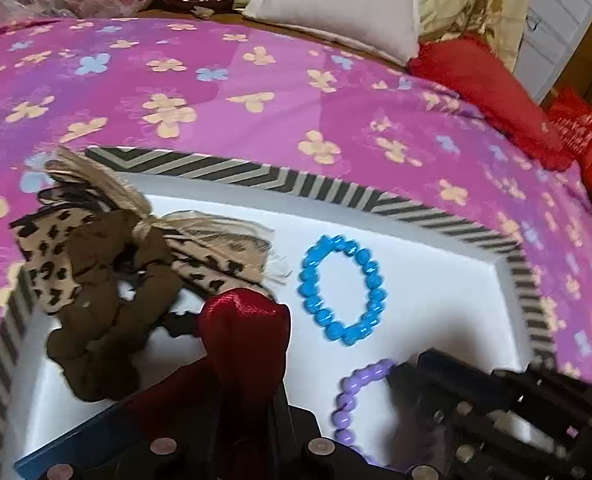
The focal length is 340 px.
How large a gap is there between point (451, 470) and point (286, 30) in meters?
0.762

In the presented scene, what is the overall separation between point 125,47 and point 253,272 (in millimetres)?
380

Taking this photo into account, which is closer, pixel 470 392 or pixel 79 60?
pixel 470 392

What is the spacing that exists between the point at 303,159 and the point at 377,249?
0.318 feet

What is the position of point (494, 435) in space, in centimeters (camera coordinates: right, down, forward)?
(8.3, 7.1, 10.0)

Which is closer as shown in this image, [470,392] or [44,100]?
[470,392]

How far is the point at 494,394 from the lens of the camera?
129mm

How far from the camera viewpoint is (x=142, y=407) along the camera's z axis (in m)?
0.093

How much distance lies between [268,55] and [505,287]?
0.382 m

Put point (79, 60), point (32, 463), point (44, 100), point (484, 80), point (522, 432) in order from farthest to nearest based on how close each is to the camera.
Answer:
point (484, 80) > point (79, 60) > point (44, 100) > point (522, 432) > point (32, 463)

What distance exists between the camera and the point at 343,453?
2.71 inches

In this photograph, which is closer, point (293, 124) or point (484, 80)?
point (293, 124)

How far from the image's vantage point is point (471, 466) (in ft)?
0.294

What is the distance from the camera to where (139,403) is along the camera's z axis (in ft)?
0.307

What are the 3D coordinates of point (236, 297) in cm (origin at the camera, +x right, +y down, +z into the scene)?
(-1.7, 1.7, 9.6)

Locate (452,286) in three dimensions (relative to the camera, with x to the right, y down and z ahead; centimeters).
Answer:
(12.0, 3.1, 23.6)

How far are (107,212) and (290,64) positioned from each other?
0.342 m

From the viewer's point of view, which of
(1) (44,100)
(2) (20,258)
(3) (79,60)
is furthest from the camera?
(3) (79,60)

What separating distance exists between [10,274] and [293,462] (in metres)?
0.184

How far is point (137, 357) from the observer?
0.140 m

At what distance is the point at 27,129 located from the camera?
216mm

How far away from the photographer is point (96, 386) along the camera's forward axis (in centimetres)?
10.7

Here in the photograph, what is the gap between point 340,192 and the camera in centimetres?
21.1
